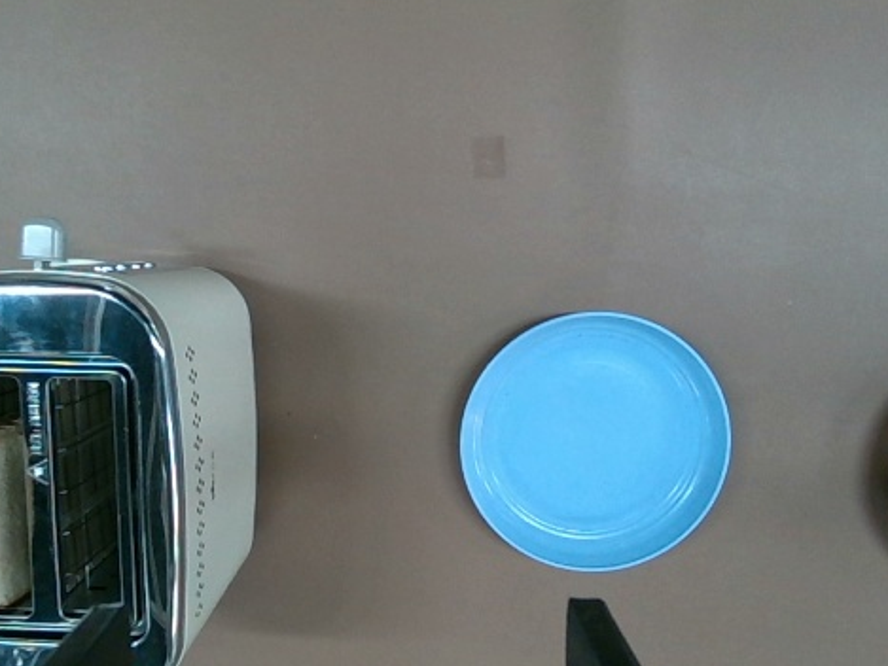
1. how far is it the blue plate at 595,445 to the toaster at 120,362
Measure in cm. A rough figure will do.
35
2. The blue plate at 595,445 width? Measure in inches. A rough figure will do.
8
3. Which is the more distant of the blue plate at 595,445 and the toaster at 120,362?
blue plate
